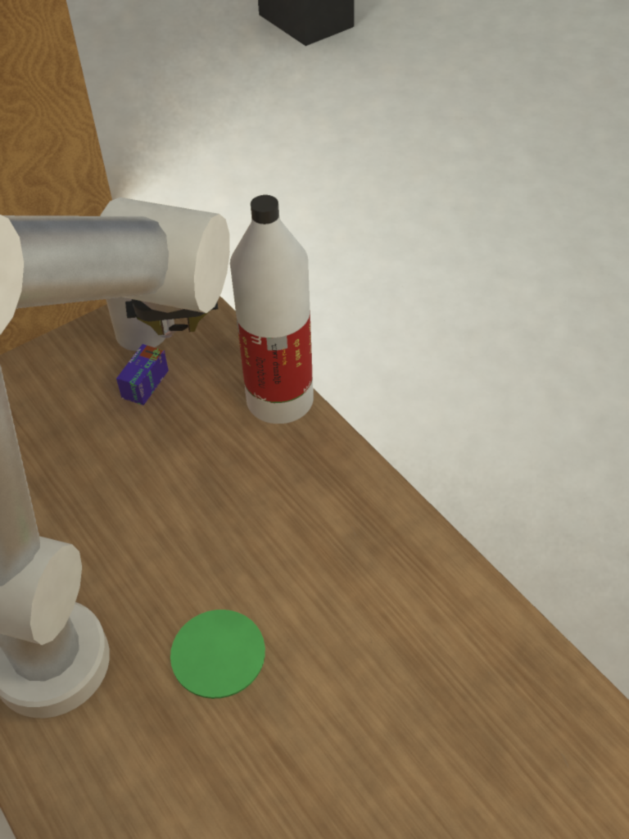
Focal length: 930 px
<question>Would the bottle near (273,316) be more than 60 cm from the camera in this shot? (Y/N)</question>
<answer>Y</answer>
<question>Is the gap between the camera and the surface at (259,361) smaller than 200 cm? (Y/N)</question>
<answer>Y</answer>
<question>Quick sanity check: the box near (142,374) more than 50 cm out from the camera? (Y/N)</question>
<answer>Y</answer>
<question>Need depth of the coaster near (218,654) from the camera.</question>
<answer>Roughly 98.6 cm from the viewpoint.</answer>
<question>Does the surface at (4,292) lie farther from the camera than the surface at (70,106)? (Y/N)</question>
<answer>N</answer>
<question>What depth would a depth sensor at the camera report for the surface at (310,34)?</question>
<answer>Roughly 303.7 cm from the viewpoint.</answer>
<question>For the surface at (195,632) and the surface at (366,369), whose distance to the camera is larger?</question>
<answer>The surface at (366,369) is further away.</answer>
